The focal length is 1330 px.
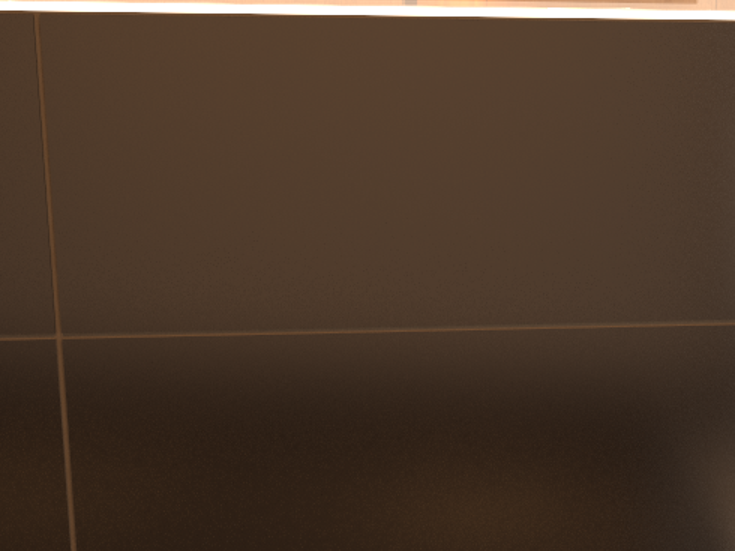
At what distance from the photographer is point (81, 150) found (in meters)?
2.16

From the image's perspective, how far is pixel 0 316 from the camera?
2218 millimetres

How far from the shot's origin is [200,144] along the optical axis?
2173 millimetres

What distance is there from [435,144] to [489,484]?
24.1 inches

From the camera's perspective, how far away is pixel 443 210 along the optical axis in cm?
222

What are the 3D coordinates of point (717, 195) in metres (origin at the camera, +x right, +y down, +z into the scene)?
(0.60, -0.14, 2.25)

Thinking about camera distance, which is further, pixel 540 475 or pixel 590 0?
pixel 540 475

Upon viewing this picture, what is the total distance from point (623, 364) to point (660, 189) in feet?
1.03

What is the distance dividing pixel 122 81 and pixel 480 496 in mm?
931

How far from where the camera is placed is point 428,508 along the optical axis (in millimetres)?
2348

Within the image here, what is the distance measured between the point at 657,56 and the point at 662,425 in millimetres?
651

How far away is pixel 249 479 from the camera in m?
2.31

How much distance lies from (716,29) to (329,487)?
102 centimetres

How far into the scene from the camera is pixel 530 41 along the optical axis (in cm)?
217

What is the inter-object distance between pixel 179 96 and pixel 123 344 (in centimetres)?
42

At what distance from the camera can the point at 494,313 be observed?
7.45 ft

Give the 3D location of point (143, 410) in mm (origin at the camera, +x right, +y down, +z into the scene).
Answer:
(-376, 228, 2272)

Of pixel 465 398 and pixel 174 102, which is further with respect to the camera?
pixel 465 398

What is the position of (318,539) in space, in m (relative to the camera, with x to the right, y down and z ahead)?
(-0.09, 0.47, 2.35)

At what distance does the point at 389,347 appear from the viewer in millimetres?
2273
